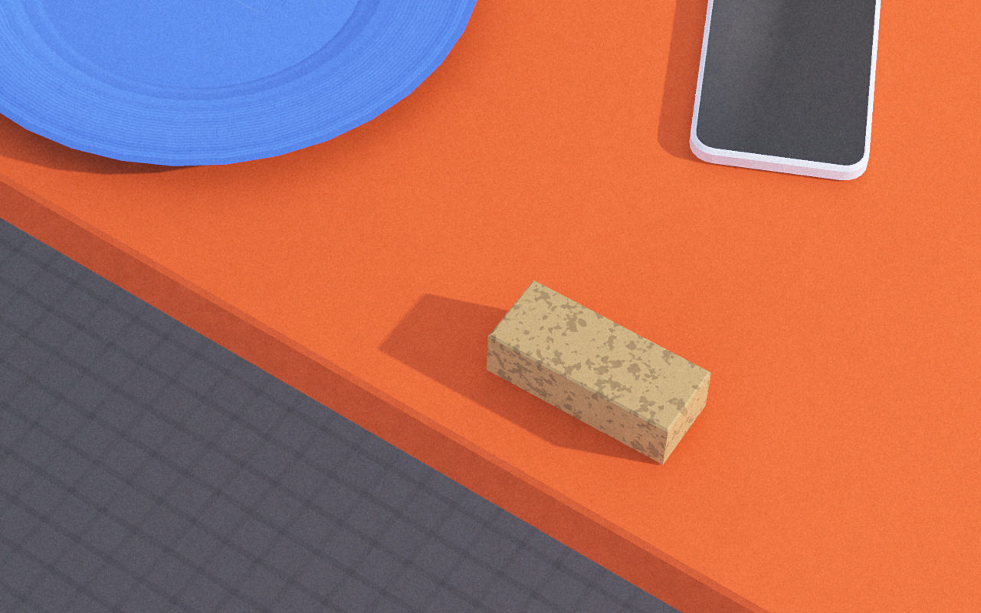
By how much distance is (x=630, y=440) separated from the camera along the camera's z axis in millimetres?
851

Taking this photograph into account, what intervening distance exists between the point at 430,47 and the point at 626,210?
0.346ft

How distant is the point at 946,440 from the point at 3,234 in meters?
1.351

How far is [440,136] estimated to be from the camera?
94.0cm

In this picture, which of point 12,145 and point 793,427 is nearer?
point 793,427

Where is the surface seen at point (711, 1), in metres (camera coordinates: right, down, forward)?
(0.090, -0.125, 0.978)

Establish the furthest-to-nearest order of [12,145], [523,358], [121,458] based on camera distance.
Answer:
[121,458], [12,145], [523,358]

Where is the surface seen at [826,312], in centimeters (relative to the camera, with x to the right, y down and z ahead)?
(12.6, 0.2, 89.4)

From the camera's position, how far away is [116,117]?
0.927 meters

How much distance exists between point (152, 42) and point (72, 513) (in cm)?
100.2

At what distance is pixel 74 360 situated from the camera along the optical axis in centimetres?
199.5

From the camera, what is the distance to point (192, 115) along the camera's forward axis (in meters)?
0.930

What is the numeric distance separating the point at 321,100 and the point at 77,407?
1.080 metres

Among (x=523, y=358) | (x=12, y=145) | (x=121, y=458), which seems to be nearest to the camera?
(x=523, y=358)

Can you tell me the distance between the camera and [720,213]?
0.921m

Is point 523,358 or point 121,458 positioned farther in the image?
point 121,458

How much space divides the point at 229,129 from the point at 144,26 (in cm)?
7.3

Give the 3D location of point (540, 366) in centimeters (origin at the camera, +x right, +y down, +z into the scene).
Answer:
(1.8, 2.1, 85.0)

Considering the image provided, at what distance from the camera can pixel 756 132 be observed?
0.935 meters

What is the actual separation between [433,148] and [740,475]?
18.7 cm

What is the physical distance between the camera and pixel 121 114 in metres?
0.928

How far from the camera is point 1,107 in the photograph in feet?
3.034
